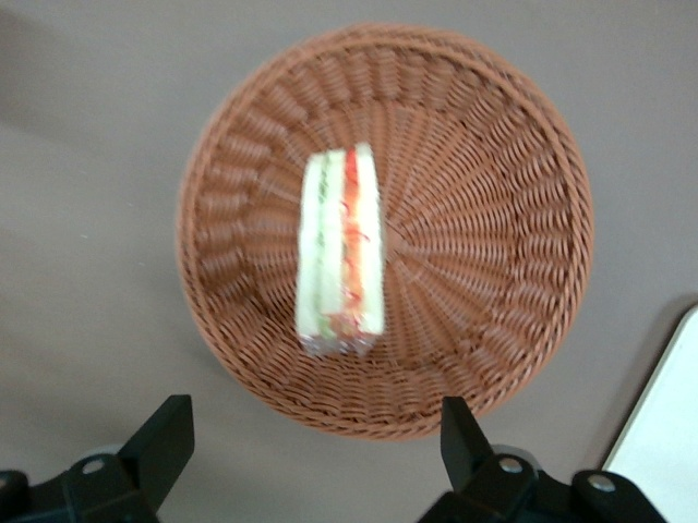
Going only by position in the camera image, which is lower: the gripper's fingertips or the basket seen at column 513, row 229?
the gripper's fingertips

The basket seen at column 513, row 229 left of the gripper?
nope

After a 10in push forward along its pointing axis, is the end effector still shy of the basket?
nope

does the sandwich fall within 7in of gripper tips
yep

